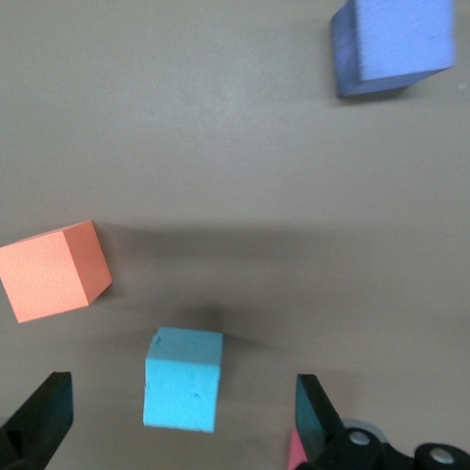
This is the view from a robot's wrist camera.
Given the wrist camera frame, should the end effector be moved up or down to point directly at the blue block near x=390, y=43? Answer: up
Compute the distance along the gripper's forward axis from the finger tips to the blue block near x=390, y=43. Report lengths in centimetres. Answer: 9.6
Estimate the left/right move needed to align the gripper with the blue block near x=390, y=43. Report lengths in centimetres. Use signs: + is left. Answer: -12.7
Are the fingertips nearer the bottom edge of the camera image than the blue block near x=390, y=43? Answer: yes
